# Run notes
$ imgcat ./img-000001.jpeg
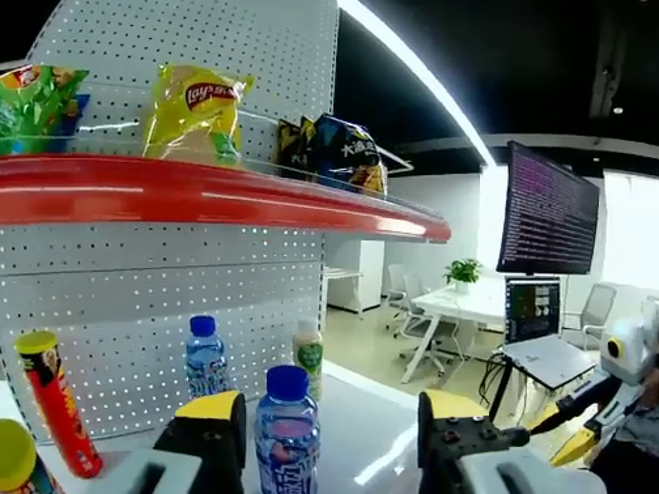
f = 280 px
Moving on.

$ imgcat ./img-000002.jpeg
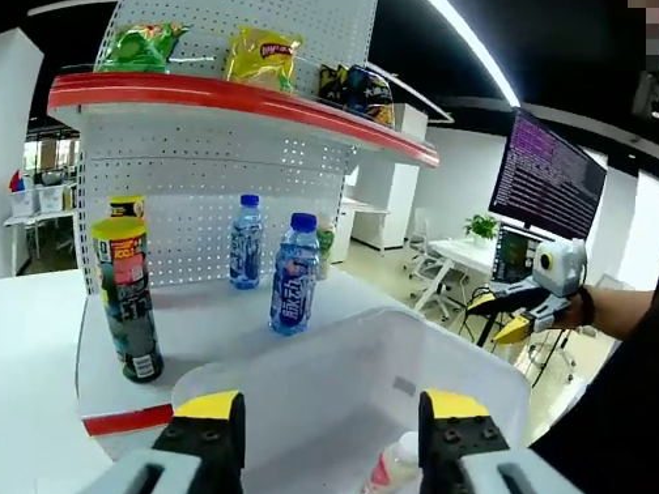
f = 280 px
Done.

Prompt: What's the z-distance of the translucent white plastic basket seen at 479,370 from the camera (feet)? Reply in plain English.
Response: The scene depth at the translucent white plastic basket seen at 479,370 is 1.2 ft.

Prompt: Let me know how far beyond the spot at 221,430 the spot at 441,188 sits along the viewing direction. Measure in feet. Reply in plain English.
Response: The distance from the camera to the spot at 441,188 exceeds that to the spot at 221,430 by 15.8 ft.

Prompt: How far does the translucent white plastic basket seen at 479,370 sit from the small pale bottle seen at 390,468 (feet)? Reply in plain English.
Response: A string stretched from the small pale bottle seen at 390,468 to the translucent white plastic basket seen at 479,370 would measure 0.7 ft.

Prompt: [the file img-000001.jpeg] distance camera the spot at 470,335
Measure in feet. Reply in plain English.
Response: The camera sees the spot at 470,335 at a depth of 8.5 ft.

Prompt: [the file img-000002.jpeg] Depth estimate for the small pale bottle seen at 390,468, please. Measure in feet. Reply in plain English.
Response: The depth of the small pale bottle seen at 390,468 is 0.8 ft.

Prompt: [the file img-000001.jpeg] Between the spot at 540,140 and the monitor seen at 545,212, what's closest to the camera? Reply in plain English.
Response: The nearer to the camera, of the spot at 540,140 and the monitor seen at 545,212, is the monitor seen at 545,212.

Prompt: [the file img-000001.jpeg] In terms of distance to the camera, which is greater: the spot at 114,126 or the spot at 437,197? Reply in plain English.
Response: From the camera's viewpoint, the farther of the spot at 114,126 and the spot at 437,197 is the spot at 437,197.

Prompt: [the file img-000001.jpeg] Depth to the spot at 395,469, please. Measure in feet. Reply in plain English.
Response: Seen from the camera, the spot at 395,469 lies at a depth of 1.0 ft.

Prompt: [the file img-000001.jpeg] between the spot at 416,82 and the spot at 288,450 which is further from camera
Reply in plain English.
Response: For the spot at 416,82 versus the spot at 288,450, the deeper object is the spot at 416,82.

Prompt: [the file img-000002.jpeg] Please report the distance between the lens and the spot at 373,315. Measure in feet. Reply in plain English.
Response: The camera is separated from the spot at 373,315 by 1.5 ft.

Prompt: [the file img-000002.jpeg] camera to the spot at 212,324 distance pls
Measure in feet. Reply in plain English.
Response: The depth of the spot at 212,324 is 1.5 ft.

